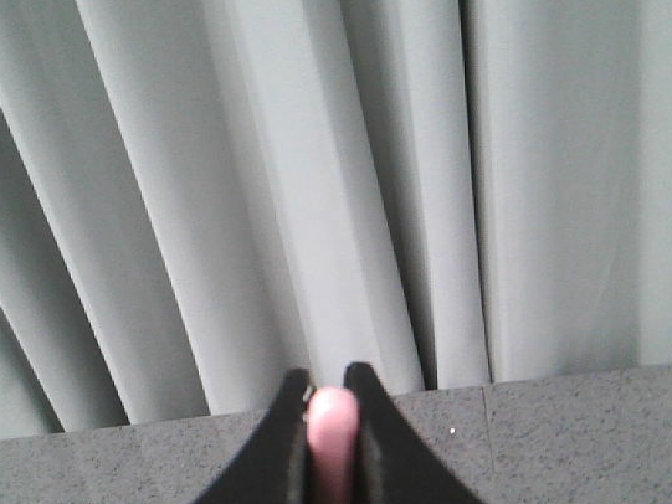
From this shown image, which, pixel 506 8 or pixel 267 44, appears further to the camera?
pixel 267 44

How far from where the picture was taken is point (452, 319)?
46.5 centimetres

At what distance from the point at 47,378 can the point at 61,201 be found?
0.557ft

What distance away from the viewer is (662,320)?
480 mm

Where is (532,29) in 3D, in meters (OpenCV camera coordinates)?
(0.123, -0.139, 0.386)

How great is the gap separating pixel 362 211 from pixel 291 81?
10.4cm

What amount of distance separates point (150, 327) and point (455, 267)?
10.70 inches

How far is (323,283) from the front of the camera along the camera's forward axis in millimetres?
479

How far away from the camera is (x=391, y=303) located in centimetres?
47.3

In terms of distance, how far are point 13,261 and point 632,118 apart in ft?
1.613

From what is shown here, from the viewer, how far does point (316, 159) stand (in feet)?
1.424

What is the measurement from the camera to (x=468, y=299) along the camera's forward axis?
45.8cm

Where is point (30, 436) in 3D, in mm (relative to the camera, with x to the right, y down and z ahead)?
(-281, 169, 564)

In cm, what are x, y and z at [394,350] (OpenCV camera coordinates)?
(4.6, 7.8, 48.6)

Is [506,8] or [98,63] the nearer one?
[506,8]

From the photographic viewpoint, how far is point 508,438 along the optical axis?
0.421 m

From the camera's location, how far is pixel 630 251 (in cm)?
46.1

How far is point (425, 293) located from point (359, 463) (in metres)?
0.412

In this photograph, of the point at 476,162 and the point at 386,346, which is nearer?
the point at 476,162

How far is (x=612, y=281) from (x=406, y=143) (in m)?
0.189

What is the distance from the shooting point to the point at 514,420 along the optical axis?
436mm

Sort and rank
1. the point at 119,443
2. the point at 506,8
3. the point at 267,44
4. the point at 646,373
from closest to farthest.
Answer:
the point at 506,8 < the point at 267,44 < the point at 646,373 < the point at 119,443

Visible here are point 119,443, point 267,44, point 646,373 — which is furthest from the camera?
point 119,443
